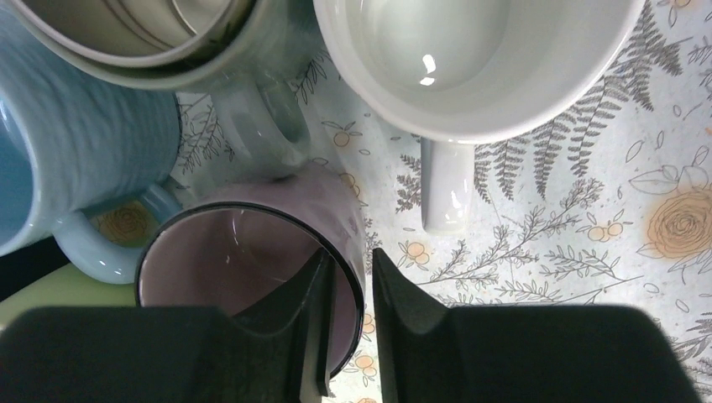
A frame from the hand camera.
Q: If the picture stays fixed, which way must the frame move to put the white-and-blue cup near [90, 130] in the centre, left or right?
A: Left
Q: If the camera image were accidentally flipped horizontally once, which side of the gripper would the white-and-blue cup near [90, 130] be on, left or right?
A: Right
